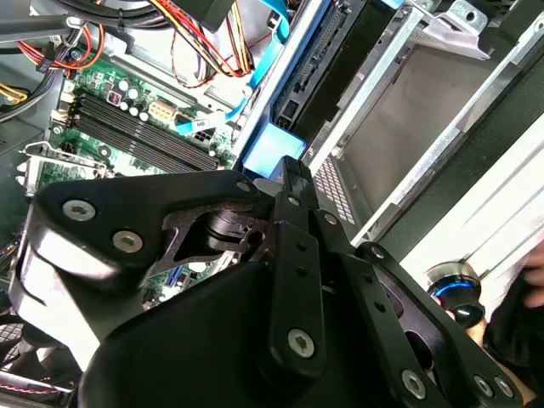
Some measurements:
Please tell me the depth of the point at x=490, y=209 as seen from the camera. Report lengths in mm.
365 millimetres

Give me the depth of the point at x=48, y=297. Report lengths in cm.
7 centimetres

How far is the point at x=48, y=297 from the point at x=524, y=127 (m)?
0.18 metres

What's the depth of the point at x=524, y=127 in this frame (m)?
0.14 metres

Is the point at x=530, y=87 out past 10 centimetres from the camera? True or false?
true

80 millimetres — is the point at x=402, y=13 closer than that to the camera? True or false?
false

